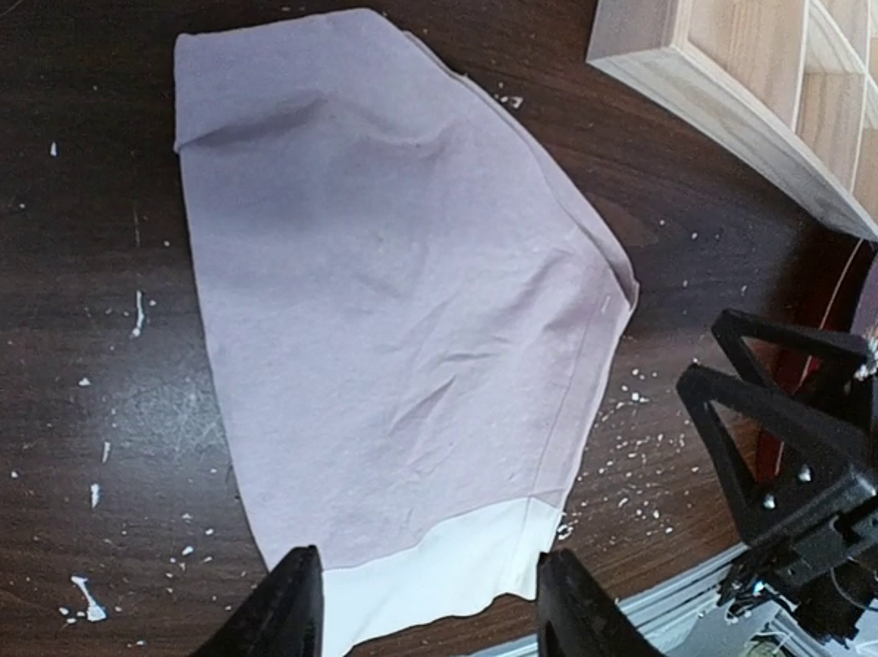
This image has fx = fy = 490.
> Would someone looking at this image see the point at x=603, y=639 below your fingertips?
Yes.
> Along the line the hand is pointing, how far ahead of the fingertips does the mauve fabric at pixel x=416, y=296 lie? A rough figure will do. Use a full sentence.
Along the tool axis, the mauve fabric at pixel x=416, y=296 sits beyond the tool tip by 11 cm.
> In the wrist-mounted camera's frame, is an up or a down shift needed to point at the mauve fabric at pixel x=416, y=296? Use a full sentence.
In the wrist camera image, pointing straight at the mauve fabric at pixel x=416, y=296 requires the gripper to move up.
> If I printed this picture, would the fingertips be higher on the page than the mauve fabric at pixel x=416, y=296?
No.
